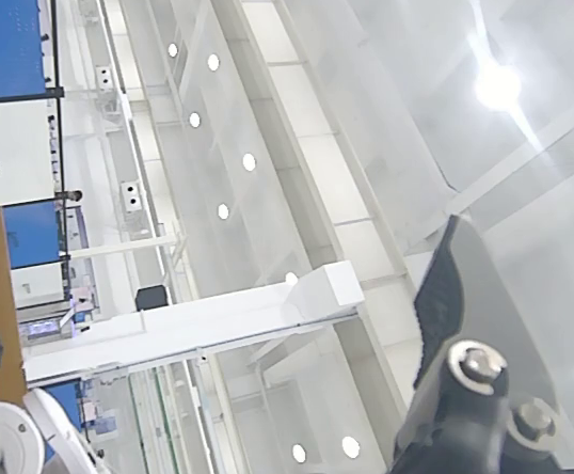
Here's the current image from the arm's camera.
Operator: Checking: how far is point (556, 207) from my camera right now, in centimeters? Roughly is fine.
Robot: 463 cm
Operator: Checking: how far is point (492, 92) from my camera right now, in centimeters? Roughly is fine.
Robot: 476 cm
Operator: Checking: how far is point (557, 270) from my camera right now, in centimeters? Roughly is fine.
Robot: 470 cm
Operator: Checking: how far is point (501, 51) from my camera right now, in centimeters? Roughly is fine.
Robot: 476 cm
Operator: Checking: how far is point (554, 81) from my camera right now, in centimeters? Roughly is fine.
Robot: 448 cm
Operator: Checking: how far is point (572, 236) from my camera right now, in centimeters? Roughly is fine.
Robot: 457 cm
